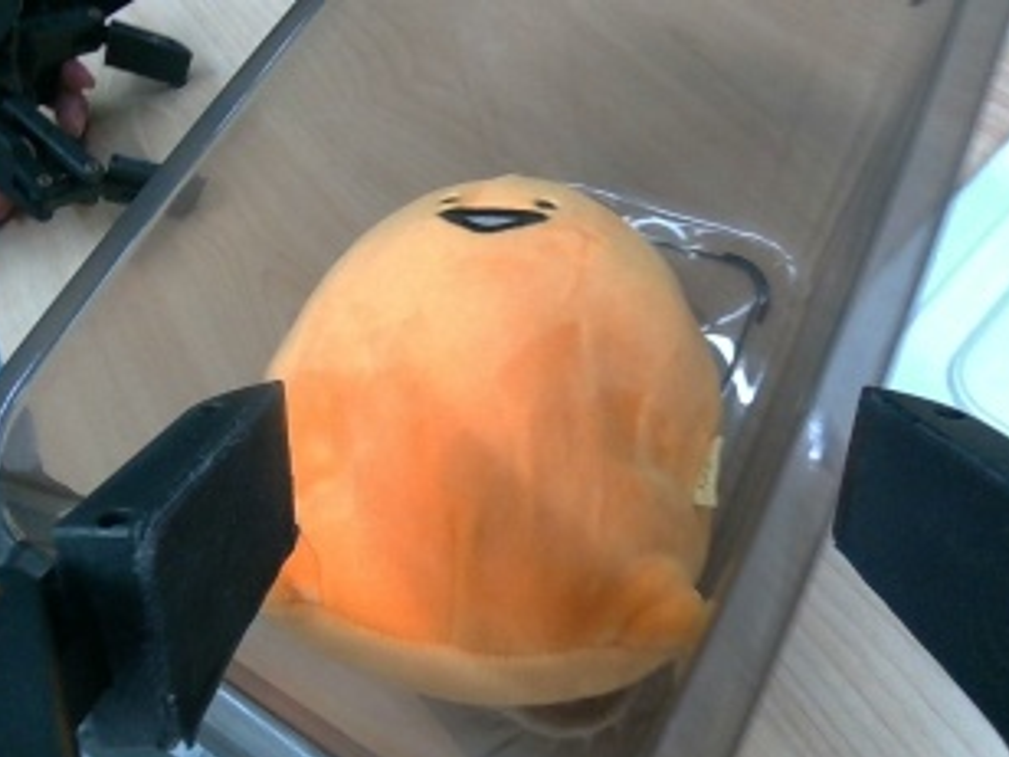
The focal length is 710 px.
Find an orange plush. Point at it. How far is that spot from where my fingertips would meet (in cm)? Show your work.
Where the fingertips would meet: at (549, 447), depth: about 11.2 cm
Orange plush: at (493, 365), depth: about 15.3 cm
Forward = object depth - fingertip depth = 15.3 - 11.2 = 4.1 cm
Right of the fingertips: about -0.9 cm
Down from the fingertips: about -1.5 cm
Total distance = sqrt(forward^2 + right^2 + down^2) = sqrt(4.1^2 + (-0.9)^2 + (-1.5)^2) = 4.5 cm
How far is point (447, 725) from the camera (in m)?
0.23
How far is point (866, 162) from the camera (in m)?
0.28
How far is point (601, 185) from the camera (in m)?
0.30
